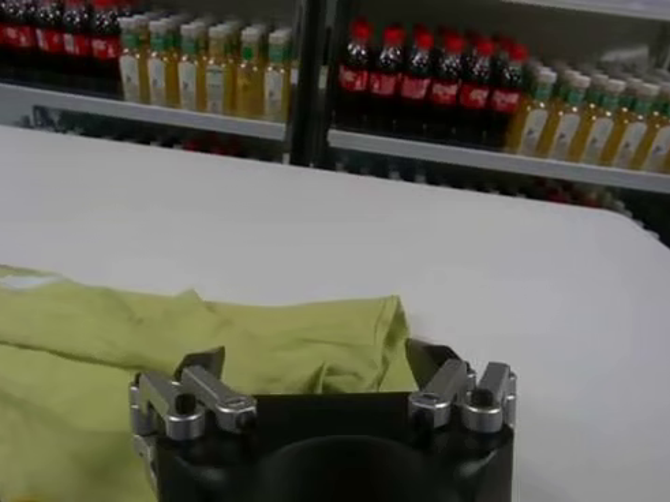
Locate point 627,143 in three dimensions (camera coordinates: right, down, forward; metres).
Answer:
(0.672, -0.247, 1.084)

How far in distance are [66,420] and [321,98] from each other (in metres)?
0.870

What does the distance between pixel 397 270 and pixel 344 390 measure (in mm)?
171

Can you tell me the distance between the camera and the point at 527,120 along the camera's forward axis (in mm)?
1076

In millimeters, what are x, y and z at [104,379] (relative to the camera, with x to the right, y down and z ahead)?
(-142, 79, 268)

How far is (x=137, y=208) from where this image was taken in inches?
18.58

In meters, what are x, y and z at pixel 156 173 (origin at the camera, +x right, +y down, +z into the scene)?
(-0.226, -0.097, 0.558)

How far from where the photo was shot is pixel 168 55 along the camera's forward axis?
1071 mm

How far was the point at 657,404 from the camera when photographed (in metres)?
0.327

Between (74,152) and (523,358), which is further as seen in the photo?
(74,152)

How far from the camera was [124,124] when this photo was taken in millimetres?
1343

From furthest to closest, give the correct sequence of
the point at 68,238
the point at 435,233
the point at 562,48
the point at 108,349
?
the point at 562,48 > the point at 435,233 > the point at 68,238 > the point at 108,349

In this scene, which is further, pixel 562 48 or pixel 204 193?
pixel 562 48

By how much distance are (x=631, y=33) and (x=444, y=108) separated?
24.47 inches

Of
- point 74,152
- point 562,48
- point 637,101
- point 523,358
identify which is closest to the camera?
point 523,358

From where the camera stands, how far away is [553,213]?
2.013 ft

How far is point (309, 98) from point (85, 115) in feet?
2.526

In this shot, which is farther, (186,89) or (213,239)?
(186,89)

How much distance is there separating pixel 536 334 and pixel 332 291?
17.1 cm

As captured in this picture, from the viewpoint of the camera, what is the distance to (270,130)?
109.7cm

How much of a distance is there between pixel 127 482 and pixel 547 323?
339mm

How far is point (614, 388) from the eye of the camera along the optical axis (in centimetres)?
33.6

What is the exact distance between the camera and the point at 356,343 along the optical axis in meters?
0.327
